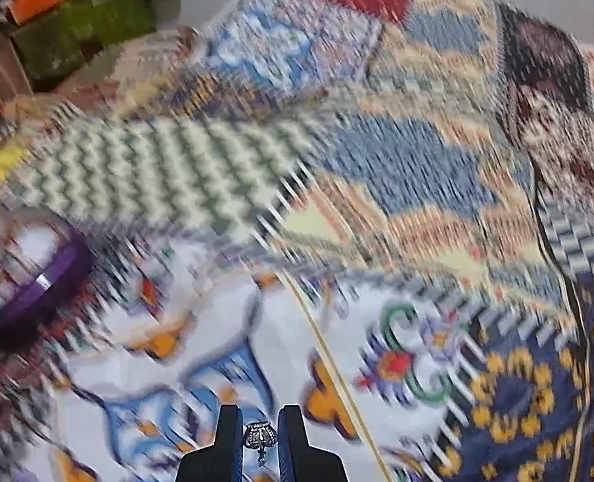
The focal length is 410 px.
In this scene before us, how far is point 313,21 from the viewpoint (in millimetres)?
528

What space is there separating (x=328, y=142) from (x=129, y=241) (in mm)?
145

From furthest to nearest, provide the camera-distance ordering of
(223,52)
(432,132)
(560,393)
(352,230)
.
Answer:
(223,52)
(432,132)
(352,230)
(560,393)

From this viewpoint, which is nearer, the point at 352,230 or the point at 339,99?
the point at 352,230

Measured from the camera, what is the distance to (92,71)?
37.71 inches

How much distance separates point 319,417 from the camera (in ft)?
0.540

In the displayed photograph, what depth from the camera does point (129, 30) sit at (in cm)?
141.2

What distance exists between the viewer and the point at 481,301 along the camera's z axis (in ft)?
0.577

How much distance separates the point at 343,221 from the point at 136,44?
1029 mm

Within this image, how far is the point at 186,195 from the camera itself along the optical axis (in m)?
0.241

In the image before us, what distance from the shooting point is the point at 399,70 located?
46.5 cm

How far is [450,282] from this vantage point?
0.183m

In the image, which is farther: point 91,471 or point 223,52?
point 223,52

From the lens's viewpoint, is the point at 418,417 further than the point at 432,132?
No

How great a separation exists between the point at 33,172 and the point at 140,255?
167mm

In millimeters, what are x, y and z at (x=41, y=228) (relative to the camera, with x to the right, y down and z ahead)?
(-173, -15, 241)

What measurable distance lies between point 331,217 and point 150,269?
10.6 cm

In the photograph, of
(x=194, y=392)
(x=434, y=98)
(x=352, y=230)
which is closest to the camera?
(x=194, y=392)

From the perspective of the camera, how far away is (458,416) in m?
0.154

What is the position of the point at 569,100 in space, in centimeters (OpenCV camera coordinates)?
(37.3, -21.1, 44.3)

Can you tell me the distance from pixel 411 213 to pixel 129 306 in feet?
0.559

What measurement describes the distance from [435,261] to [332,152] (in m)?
0.105

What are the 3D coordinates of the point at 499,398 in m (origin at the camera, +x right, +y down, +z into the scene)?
(0.091, 0.064, 0.153)
